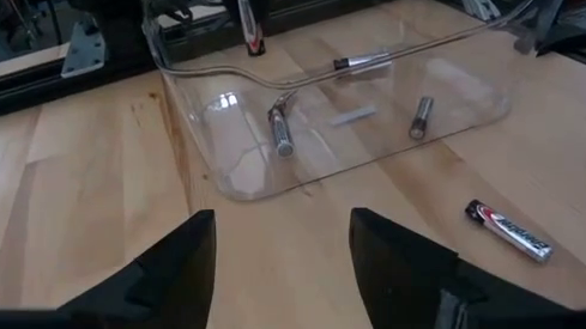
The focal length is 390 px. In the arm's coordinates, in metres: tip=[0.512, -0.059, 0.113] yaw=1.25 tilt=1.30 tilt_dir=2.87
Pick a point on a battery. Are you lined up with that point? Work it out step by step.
Battery: pixel (482, 214)
Going straight down, the gripper lands: below the image
Gap right in the image ≈ 0.107 m
Gap up in the image ≈ 0.077 m
Image right, in the arm's axes = (cos(yaw), sin(yaw)) = (cos(1.25), sin(1.25)) = (0.315, 0.949)
Image up, in the arm's axes = (-sin(yaw), cos(yaw)) = (-0.949, 0.315)
Move = gap right × image right + gap up × image up = 0.107 × (0.315, 0.949) + 0.077 × (-0.949, 0.315) = (-0.039, 0.126) m
Target = tip + move = (0.512, -0.059) + (-0.039, 0.126) = (0.473, 0.067) m
Length of the move = √((-0.039)² + 0.126²) = 0.132 m
Lined up (within 0.02 m)? 0.132 ≥ 0.02, so no
